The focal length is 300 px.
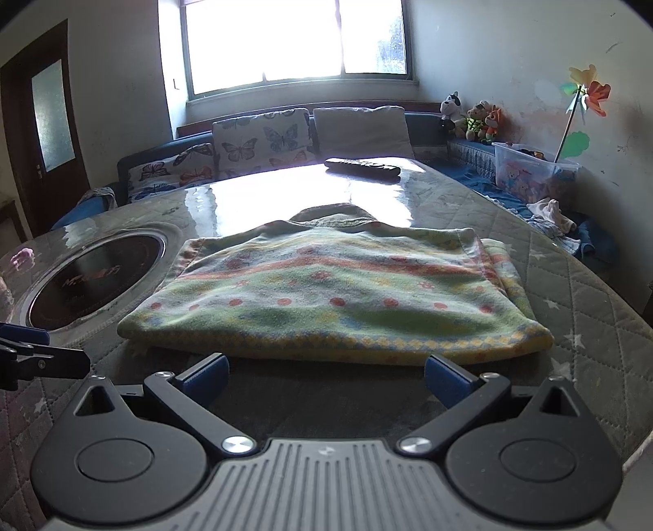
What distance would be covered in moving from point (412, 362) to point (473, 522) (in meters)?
0.138

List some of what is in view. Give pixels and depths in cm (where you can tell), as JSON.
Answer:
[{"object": "black remote control", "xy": [361, 166], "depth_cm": 54.2}, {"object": "stick pinwheel", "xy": [588, 92]}]

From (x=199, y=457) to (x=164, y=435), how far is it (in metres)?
0.012

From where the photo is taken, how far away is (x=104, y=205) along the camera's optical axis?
55.87 inches

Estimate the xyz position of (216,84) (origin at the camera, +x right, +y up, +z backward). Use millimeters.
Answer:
(-987, 1768, -2151)

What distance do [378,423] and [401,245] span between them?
0.166m

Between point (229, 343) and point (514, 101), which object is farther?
point (514, 101)

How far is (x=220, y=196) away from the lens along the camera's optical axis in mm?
511

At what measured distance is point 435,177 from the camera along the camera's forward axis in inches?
20.05

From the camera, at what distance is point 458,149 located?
5.585 feet

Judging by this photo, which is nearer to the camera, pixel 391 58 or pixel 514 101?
pixel 514 101

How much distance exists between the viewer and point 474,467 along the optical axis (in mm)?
44

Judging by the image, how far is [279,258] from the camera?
9.73 inches

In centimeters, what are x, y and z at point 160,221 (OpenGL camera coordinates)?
(-27.6, 10.0, -44.2)

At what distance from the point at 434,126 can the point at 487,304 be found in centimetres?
204.9

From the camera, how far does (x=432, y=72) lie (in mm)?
2011

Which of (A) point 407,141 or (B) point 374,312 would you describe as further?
(A) point 407,141

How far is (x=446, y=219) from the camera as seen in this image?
35.2 cm
